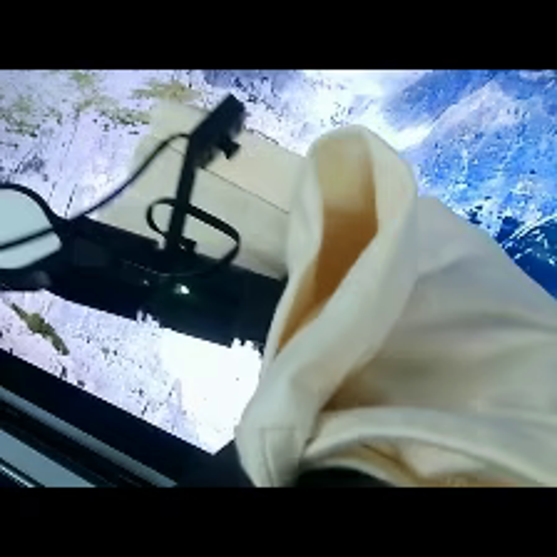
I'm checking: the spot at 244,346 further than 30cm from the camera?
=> yes
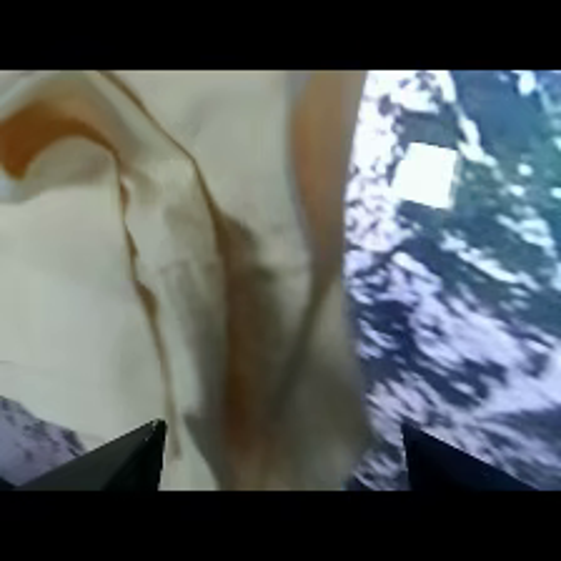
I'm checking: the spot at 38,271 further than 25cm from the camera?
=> yes
